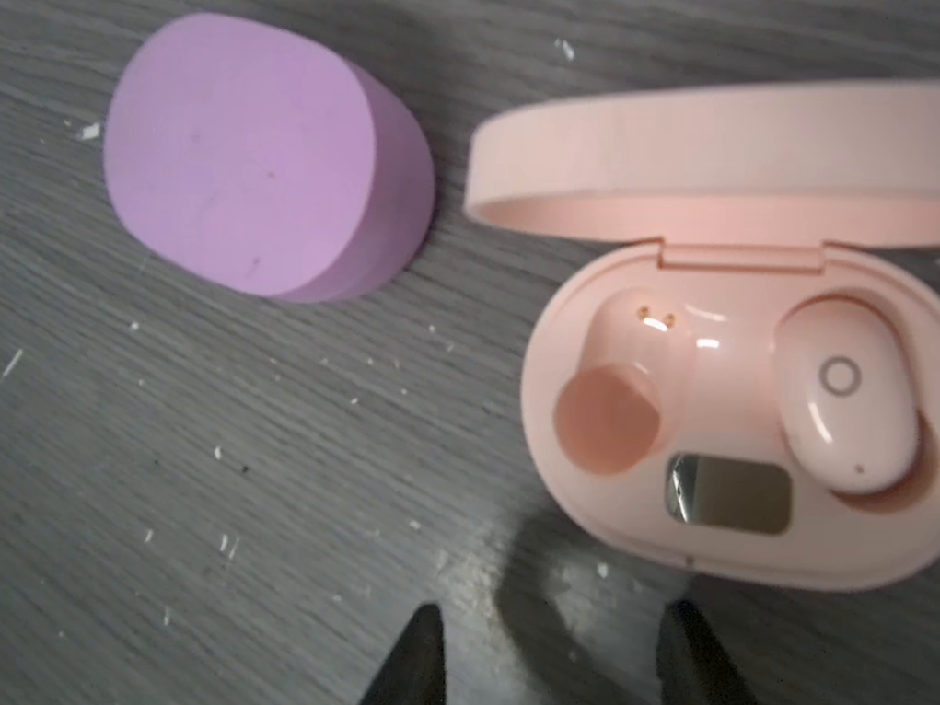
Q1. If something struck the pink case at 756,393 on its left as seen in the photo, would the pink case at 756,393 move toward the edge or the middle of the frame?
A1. the edge

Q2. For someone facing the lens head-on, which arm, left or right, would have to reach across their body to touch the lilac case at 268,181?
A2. left

